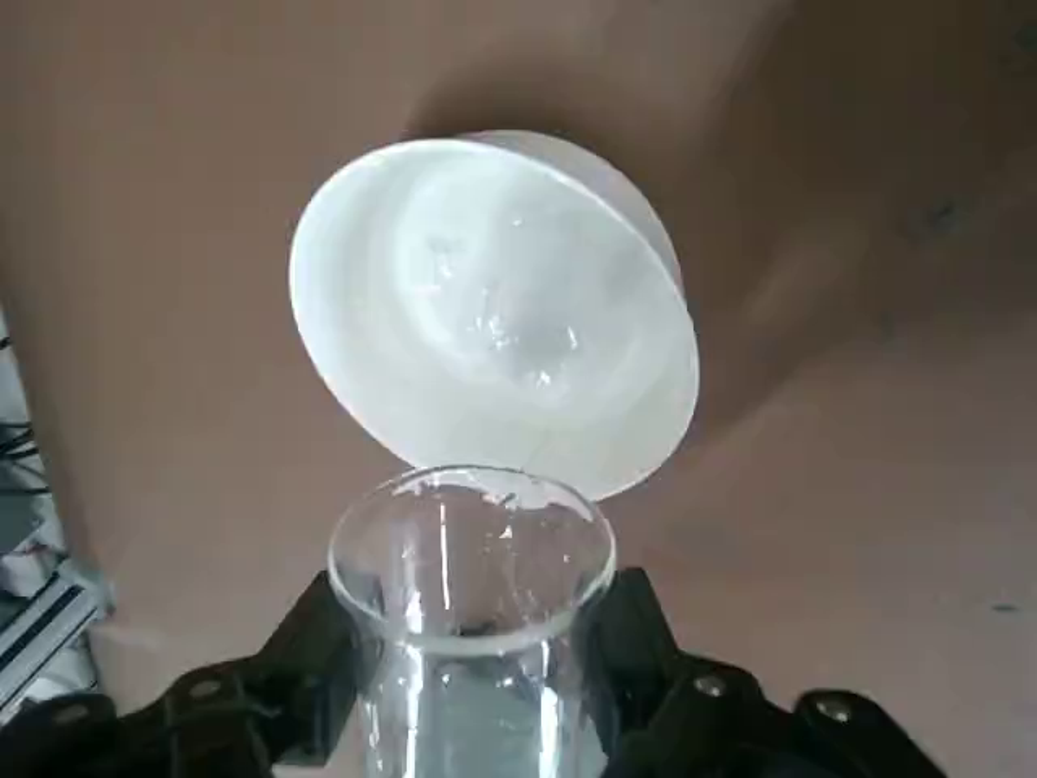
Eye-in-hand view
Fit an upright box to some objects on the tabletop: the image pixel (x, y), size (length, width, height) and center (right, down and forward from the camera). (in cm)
1. white bowl: [501, 299], [11.5, 11.1, 4.7], [-0.5, -2.4, 18.8] cm

